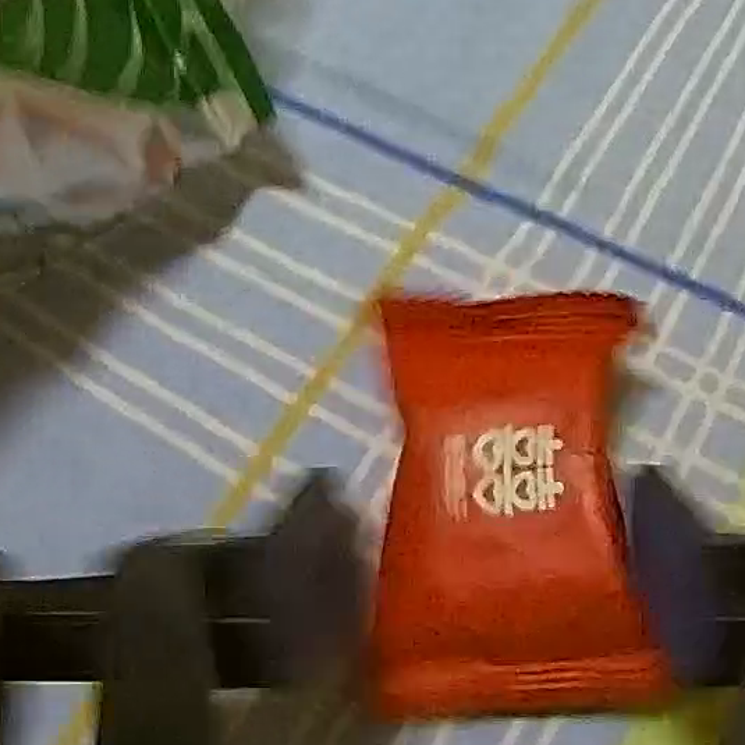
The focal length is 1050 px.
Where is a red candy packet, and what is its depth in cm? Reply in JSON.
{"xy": [506, 592], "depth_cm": 14.4}
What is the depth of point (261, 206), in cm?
20.6
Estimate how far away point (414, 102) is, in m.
0.22
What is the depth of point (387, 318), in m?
0.17
